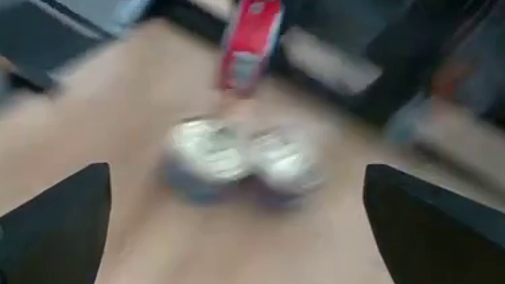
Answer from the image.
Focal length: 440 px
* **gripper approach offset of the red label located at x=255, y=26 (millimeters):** 234
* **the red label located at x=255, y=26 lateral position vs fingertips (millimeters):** right 34
